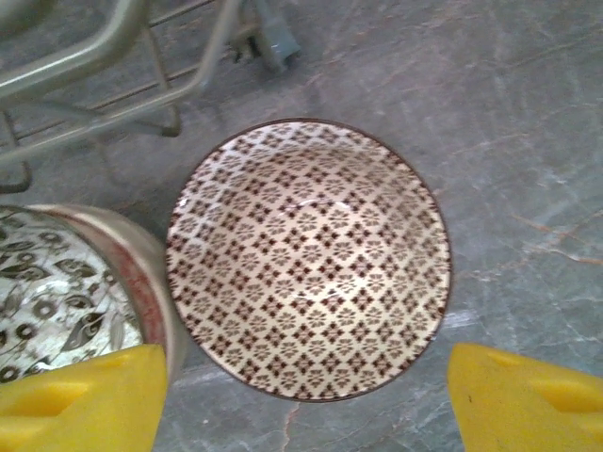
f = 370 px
narrower than 2 in, the patterned bowl at (x=308, y=251)? True or false? Answer: False.
Which sits further from the lens, the patterned bowl at (x=308, y=251) or the dish rack at (x=250, y=25)? Answer: The patterned bowl.
